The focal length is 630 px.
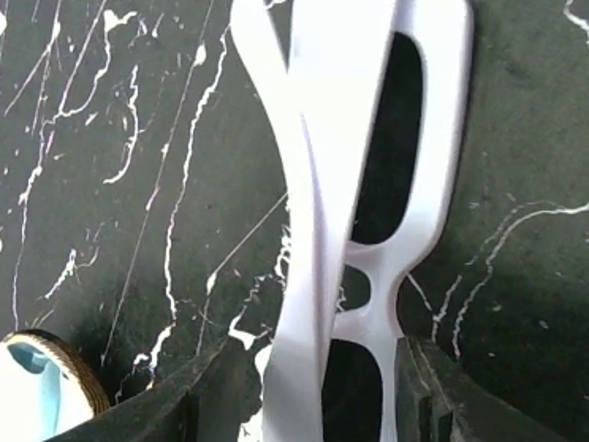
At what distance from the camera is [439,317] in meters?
0.148

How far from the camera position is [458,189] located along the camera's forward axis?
14.2cm

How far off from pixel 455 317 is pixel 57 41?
0.531 ft

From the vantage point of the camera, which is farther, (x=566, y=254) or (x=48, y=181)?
(x=48, y=181)

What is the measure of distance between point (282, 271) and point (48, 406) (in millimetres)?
110

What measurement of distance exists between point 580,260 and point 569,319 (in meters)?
0.013

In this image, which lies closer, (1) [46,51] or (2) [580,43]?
(2) [580,43]

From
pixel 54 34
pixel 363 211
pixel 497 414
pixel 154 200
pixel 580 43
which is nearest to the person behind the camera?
pixel 497 414

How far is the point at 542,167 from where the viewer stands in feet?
0.429

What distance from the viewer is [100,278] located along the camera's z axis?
22.0 cm

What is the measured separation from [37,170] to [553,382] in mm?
190

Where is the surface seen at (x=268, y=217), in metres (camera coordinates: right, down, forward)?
(-0.007, -0.001, 0.175)

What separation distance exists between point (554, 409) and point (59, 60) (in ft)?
0.621

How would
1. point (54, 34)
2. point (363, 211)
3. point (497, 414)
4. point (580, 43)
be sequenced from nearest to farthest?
point (497, 414) < point (580, 43) < point (363, 211) < point (54, 34)

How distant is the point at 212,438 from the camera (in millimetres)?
105

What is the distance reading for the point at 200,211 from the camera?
191 millimetres

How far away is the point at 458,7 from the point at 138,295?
0.444 ft

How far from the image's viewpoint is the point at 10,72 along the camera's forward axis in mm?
238

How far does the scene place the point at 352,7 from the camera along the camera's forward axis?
138 millimetres

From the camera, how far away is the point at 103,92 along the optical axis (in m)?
0.210

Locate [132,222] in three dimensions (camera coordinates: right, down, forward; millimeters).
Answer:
(-52, 1, 208)

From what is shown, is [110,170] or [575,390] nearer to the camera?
[575,390]

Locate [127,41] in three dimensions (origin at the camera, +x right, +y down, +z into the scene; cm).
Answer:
(-5.1, -5.4, 20.1)
